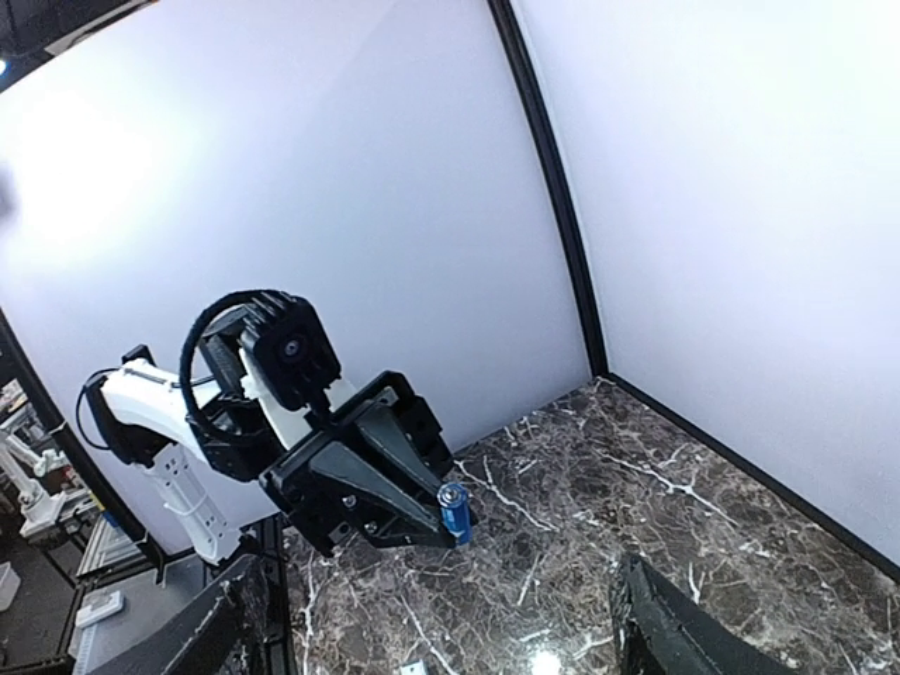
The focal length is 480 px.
The Euclidean distance from the gripper fingertips to the blue battery at pixel (452, 495) is eighty-three millimetres.
